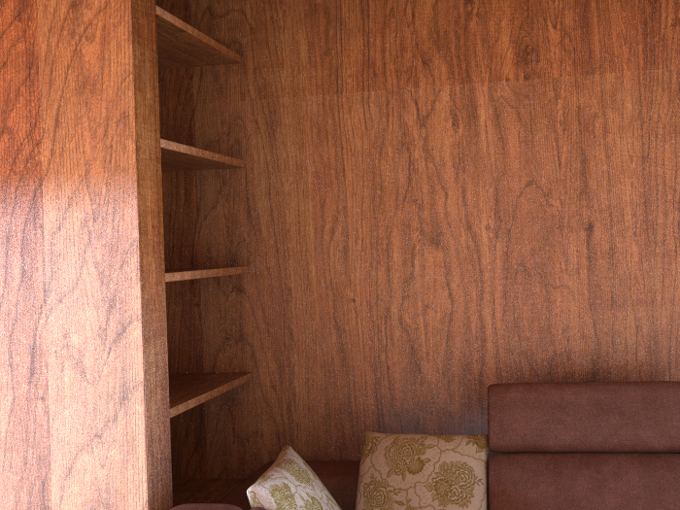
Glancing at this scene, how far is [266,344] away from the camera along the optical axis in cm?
311

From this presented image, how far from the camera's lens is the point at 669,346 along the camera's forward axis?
9.12 feet

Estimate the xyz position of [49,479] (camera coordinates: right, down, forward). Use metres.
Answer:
(-0.77, 0.60, 2.37)

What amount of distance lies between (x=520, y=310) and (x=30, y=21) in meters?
1.75

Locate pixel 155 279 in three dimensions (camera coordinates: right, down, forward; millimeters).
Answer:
(-500, 65, 2385)

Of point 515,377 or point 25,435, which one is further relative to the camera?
point 515,377

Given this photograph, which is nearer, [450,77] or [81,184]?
[81,184]

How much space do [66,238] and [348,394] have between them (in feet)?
3.80

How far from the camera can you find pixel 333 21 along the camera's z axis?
303 cm

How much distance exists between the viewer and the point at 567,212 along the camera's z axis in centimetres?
285

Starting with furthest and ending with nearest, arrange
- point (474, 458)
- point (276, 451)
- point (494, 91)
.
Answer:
1. point (276, 451)
2. point (494, 91)
3. point (474, 458)

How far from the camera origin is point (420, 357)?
2976 millimetres

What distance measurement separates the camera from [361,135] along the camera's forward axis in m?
3.01

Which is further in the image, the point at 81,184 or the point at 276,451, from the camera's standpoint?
the point at 276,451

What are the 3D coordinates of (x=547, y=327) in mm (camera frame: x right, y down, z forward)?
(698, 245, 2873)

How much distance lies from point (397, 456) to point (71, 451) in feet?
3.14

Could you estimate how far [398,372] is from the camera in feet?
9.82

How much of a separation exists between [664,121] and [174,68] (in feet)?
5.71

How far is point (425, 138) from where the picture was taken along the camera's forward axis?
9.71 ft

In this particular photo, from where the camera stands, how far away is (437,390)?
9.72 feet

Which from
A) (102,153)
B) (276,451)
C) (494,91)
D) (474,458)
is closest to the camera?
(102,153)

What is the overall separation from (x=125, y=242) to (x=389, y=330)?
1.05m

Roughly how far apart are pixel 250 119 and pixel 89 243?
96 cm
